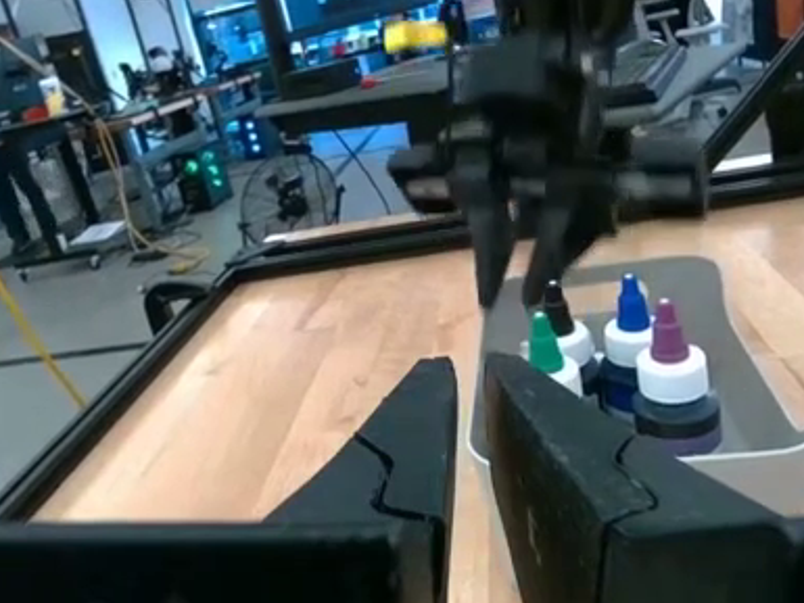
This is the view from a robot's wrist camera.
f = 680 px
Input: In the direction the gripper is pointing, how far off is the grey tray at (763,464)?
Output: Looks like 10.8 cm.
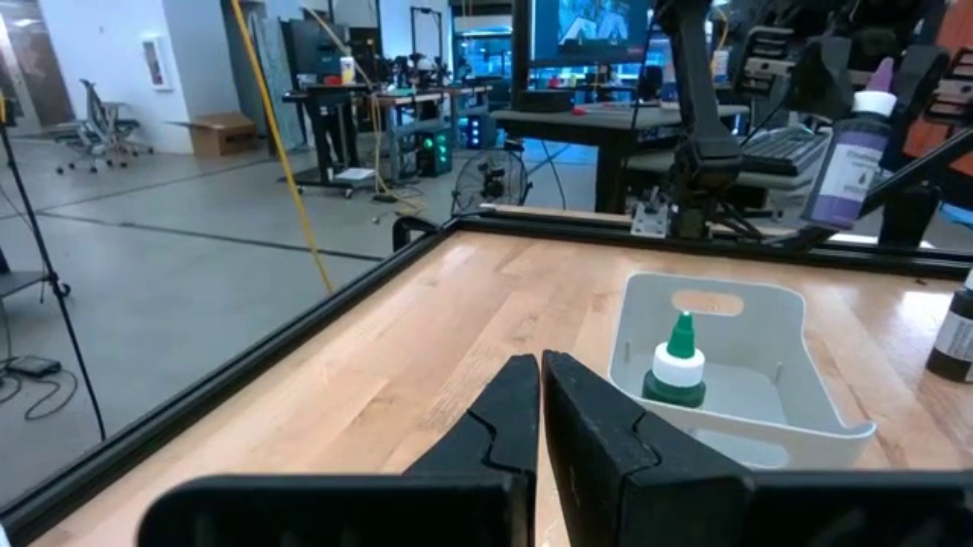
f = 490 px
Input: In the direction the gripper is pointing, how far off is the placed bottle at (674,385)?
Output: Looks like 14.6 cm.
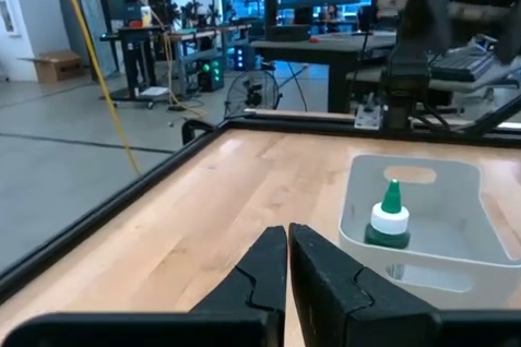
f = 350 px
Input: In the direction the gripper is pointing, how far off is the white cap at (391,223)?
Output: Looks like 15.0 cm.
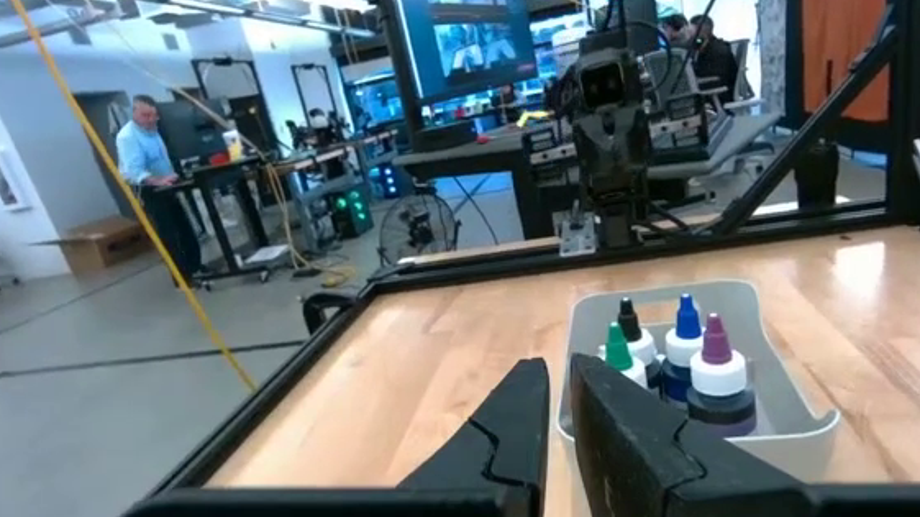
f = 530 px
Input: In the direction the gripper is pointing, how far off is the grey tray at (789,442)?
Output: Looks like 10.9 cm.
